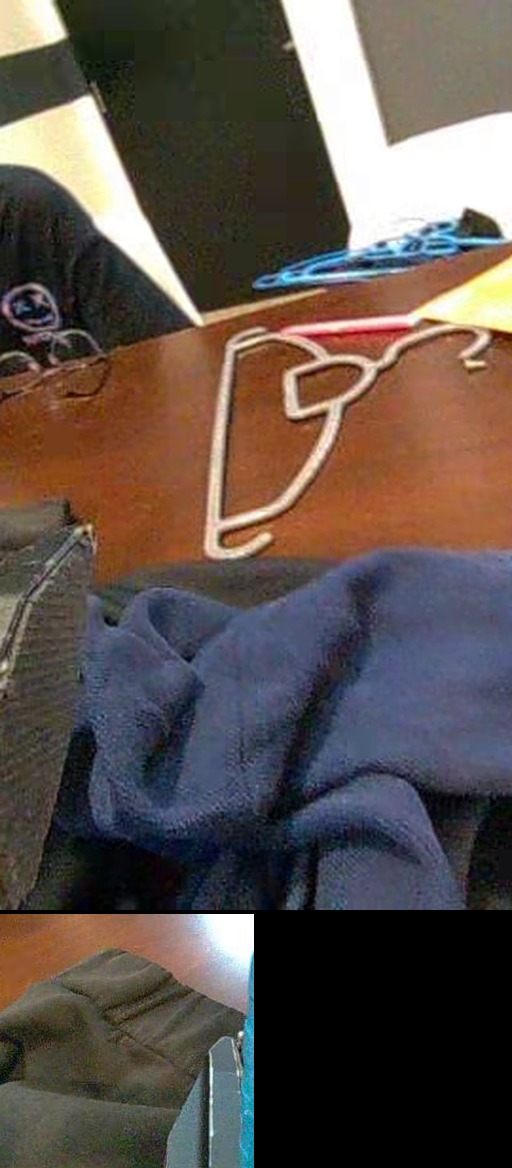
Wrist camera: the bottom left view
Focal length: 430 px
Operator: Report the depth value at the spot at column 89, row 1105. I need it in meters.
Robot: 0.143
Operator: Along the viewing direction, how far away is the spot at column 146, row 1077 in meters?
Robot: 0.201
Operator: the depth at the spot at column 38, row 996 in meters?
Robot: 0.233
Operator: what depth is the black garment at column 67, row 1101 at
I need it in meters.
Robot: 0.146
